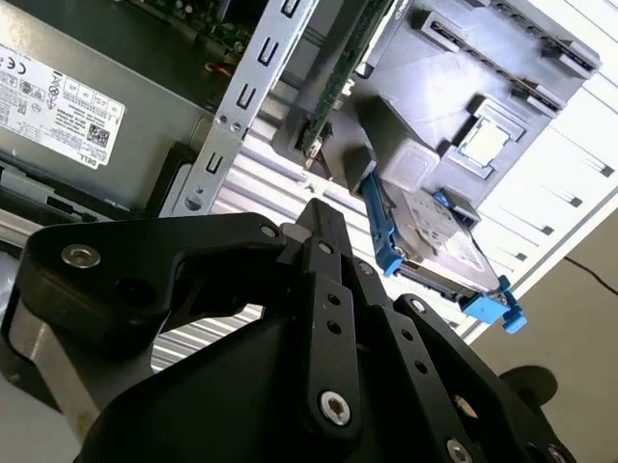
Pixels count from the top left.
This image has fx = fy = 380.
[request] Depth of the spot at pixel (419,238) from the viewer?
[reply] The depth is 274 millimetres.
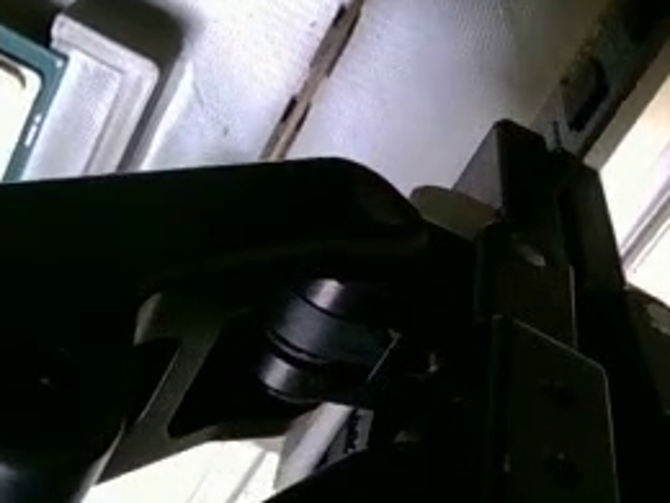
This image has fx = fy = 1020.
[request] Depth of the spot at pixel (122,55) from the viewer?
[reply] The depth is 165 millimetres.
